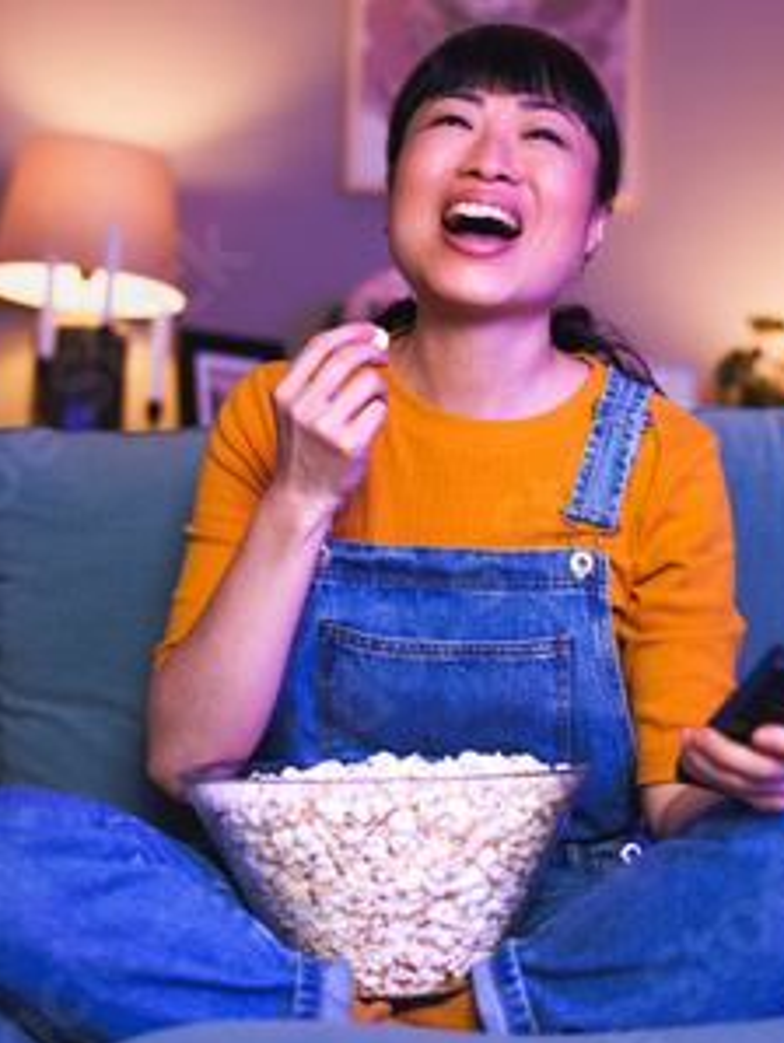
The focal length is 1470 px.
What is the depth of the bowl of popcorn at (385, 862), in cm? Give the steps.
Endpoints: (184, 783), (587, 773)
Real span: about 26.9 cm
Span in the image = sqrt((587 - 184)^2 + (783 - 773)^2) = 403 px
Depth = focal length * real span / span in the image = 1470 * 26.9 / 403 = 98.1 cm
